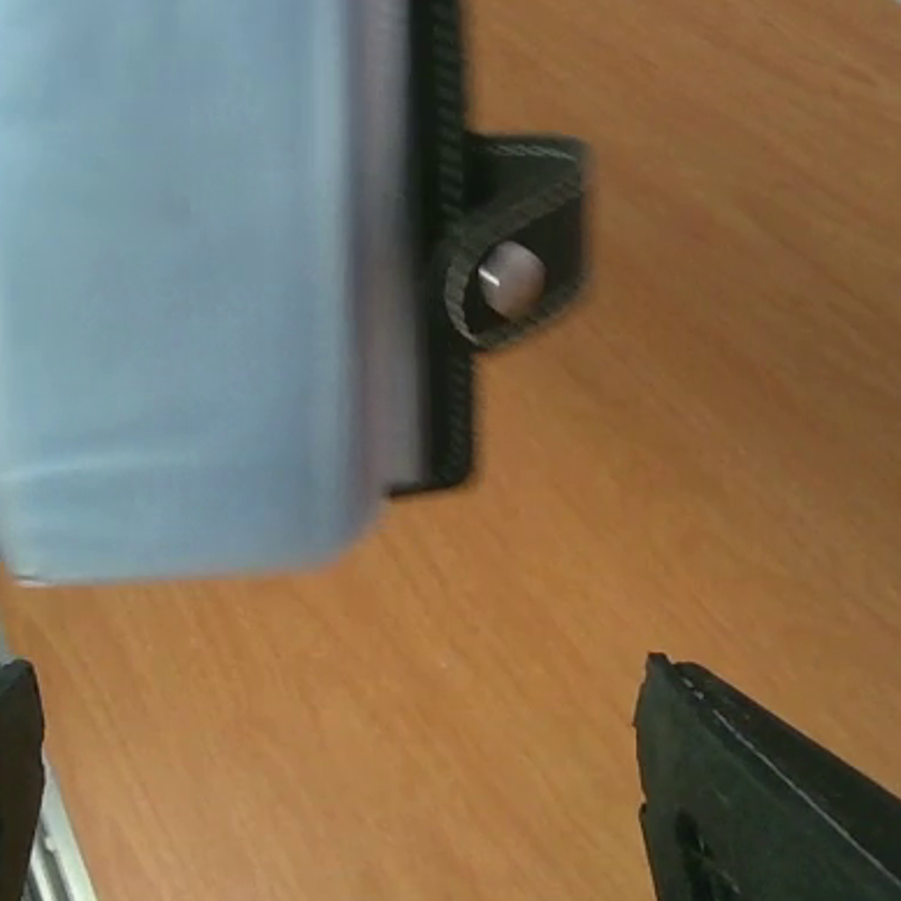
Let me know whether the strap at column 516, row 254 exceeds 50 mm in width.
No.
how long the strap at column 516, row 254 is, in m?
0.030 m end to end.
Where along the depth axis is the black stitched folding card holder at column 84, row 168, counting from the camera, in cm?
12.0 cm.
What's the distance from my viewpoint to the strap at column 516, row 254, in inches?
That's 5.2 in.
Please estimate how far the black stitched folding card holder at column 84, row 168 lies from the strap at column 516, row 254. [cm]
approx 6.1 cm
